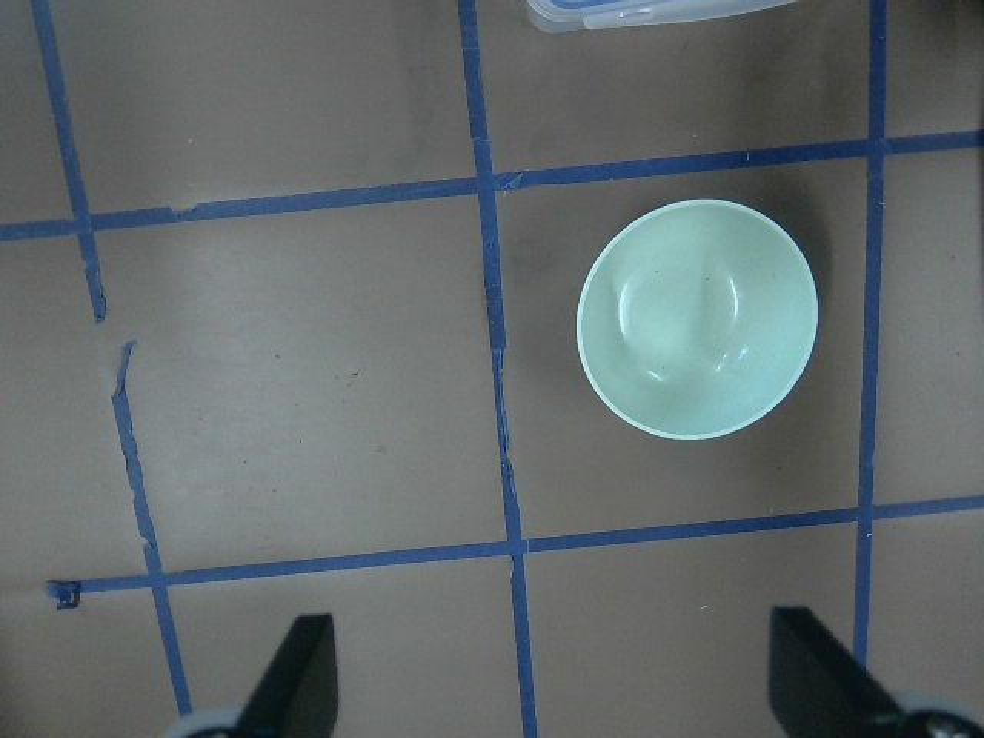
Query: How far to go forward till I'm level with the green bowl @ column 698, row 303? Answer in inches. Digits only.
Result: 11.8
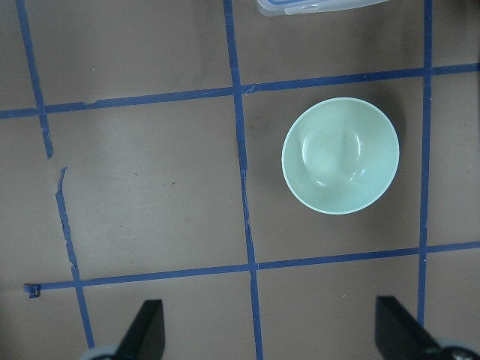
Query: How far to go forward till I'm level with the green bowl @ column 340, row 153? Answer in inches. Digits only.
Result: 11.8
